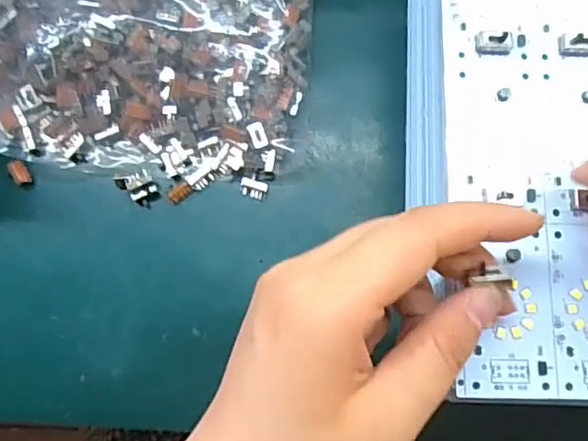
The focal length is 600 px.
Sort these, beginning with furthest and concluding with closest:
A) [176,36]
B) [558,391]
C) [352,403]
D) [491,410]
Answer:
1. [491,410]
2. [176,36]
3. [558,391]
4. [352,403]

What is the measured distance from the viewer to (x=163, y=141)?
303 millimetres

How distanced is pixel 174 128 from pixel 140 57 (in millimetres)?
39

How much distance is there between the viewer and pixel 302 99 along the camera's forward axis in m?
0.301

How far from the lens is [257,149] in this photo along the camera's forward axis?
0.986ft

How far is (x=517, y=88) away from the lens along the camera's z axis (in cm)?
22.4

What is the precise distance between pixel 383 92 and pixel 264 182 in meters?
0.080

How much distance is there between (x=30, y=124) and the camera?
30.5 cm

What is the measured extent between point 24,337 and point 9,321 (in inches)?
0.47

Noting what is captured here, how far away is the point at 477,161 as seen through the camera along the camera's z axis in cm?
21.9

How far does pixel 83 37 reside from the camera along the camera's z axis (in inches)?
11.65

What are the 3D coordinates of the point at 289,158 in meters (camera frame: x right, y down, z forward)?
(-0.002, -0.032, 0.303)

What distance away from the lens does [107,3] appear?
11.31 inches

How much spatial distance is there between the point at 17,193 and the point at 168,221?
3.05 inches

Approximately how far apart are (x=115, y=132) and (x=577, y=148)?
0.217m

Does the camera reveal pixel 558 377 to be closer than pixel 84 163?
Yes

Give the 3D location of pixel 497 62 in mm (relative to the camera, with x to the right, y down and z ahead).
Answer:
(78, -61, 225)

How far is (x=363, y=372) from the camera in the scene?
176 millimetres

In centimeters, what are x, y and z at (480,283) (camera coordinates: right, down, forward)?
(5.8, 1.9, 18.6)

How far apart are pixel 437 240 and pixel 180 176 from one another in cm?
17.3

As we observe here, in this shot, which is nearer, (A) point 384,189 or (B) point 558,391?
(B) point 558,391

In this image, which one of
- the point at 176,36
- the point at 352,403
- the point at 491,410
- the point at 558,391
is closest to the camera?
the point at 352,403

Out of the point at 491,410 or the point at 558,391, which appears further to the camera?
the point at 491,410
